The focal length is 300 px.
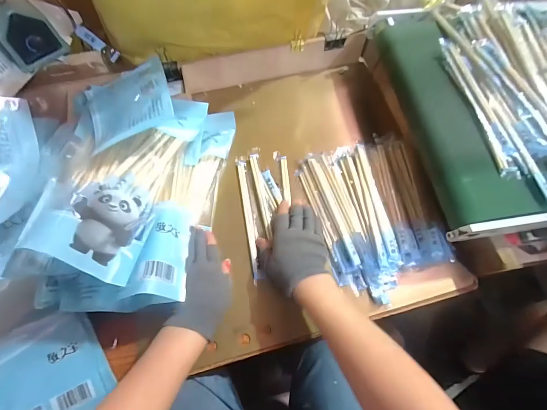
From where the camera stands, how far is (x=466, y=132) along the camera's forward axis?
452 mm

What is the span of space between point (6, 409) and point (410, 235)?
0.616 metres

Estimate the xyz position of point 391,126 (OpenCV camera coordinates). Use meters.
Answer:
(0.234, -0.156, 0.598)

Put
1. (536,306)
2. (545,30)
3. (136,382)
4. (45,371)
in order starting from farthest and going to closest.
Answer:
(536,306), (545,30), (45,371), (136,382)

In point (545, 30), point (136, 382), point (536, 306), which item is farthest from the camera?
point (536, 306)

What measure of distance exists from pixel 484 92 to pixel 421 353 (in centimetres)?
75.0

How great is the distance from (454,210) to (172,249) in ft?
1.329

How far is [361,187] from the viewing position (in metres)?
0.506

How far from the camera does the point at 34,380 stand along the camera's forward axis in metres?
0.401

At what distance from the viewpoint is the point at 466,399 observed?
0.583m

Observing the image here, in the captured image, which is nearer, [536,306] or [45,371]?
[45,371]

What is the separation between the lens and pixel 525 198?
0.408 meters

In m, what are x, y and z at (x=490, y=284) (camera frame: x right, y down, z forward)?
(0.649, 0.239, 0.901)

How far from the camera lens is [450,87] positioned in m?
0.480

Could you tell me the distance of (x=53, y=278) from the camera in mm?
383

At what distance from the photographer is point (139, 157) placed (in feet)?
1.386

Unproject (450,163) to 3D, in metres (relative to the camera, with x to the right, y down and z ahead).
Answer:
(0.269, -0.063, 0.456)

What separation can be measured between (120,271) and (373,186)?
0.397m

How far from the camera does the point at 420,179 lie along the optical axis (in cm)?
51.3

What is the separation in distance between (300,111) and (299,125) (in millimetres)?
37

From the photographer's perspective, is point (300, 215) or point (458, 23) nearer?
point (300, 215)

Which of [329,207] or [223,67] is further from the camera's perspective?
[223,67]

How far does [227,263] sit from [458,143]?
39.7 centimetres
